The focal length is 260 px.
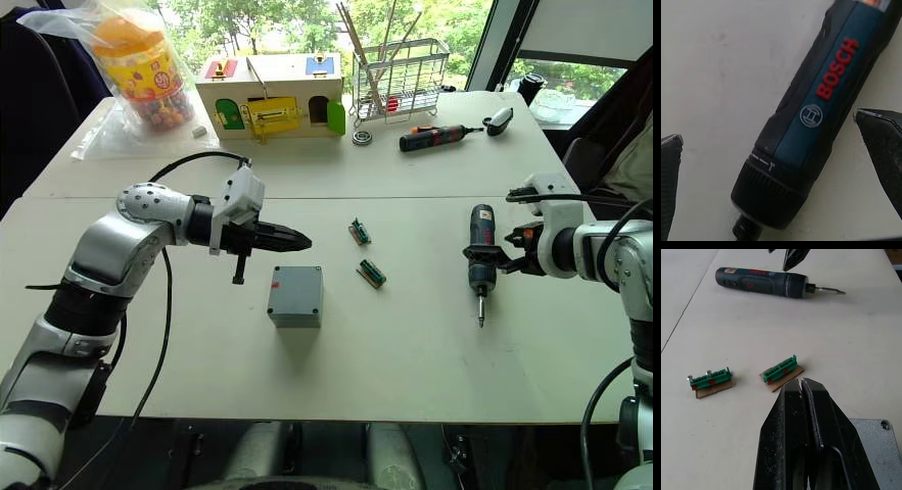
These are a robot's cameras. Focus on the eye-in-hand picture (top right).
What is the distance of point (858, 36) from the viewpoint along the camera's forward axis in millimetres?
132

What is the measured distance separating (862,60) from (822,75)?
0.074 ft

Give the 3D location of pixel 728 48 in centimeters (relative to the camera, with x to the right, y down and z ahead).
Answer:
(-3.5, -4.7, 16.5)

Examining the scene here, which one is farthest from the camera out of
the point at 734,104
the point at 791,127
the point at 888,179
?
the point at 734,104

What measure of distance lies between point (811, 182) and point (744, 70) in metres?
0.08

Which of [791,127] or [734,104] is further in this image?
[734,104]

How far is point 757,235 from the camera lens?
13.2 cm

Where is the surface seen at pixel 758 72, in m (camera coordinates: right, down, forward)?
(-0.015, -0.031, 0.163)

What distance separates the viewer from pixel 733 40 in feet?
0.54

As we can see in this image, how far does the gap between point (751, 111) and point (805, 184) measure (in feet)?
0.19

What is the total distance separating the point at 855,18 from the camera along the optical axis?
13.3cm

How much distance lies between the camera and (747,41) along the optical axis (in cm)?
16.6

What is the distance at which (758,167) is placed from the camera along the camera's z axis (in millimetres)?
118

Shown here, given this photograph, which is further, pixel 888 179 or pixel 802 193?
pixel 802 193

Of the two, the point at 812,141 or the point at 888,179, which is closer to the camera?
the point at 888,179

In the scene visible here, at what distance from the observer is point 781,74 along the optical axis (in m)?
0.16

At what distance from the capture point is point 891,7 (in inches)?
5.40

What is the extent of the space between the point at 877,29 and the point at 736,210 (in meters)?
0.12

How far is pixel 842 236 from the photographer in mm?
133

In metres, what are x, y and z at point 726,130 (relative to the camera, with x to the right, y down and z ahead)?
(-0.035, 0.006, 0.157)

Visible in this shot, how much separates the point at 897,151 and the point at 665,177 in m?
0.07

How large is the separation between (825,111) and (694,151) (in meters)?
0.08

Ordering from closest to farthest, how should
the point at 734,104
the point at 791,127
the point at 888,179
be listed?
the point at 888,179, the point at 791,127, the point at 734,104
